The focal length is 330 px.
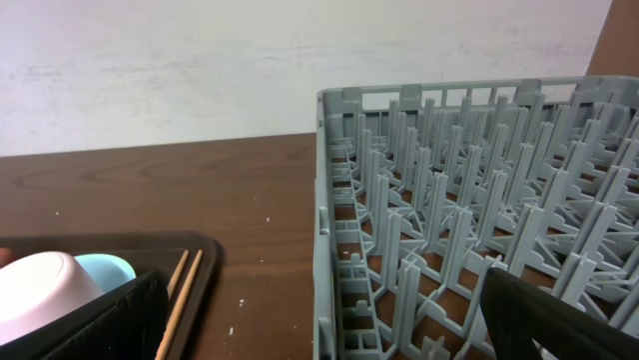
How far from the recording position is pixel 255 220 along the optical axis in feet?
1.313

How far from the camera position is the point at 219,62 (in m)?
0.550

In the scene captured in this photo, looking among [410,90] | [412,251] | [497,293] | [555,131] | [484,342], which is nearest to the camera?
[497,293]

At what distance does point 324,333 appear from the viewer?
15.3cm

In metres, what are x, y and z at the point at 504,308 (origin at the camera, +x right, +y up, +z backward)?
(0.049, -0.034, -0.084)

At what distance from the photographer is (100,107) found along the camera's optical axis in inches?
22.71

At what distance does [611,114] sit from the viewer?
464 mm

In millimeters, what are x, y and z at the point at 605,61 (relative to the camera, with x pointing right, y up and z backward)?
(506, 204, -562)

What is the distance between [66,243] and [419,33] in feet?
1.942

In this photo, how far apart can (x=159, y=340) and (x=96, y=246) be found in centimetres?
34.8

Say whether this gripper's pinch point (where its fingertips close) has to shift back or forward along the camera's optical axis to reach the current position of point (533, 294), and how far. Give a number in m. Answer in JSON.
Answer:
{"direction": "back", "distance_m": 0.020}

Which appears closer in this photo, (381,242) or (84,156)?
(381,242)

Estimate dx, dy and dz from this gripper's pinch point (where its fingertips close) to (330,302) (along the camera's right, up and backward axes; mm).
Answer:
(8, -30, -75)

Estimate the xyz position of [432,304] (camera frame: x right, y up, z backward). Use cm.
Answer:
(9.7, -10.5, -26.8)

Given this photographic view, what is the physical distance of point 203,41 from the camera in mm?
532

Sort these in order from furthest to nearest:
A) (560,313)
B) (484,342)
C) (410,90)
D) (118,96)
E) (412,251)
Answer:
(118,96)
(410,90)
(412,251)
(484,342)
(560,313)

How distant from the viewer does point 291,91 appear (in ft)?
1.910

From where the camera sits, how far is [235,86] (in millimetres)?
572

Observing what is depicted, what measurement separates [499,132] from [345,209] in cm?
19.4

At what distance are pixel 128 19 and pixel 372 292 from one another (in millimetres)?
543

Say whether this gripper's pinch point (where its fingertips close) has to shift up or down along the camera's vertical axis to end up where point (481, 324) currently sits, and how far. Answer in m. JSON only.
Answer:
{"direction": "down", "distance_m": 0.074}

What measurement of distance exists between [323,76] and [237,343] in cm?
44.7

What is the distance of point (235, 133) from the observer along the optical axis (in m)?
0.616

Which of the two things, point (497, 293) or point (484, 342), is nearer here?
point (497, 293)

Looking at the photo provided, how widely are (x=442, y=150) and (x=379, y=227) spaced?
229 mm

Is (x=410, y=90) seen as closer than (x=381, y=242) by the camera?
No

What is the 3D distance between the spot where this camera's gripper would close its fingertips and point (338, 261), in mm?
219
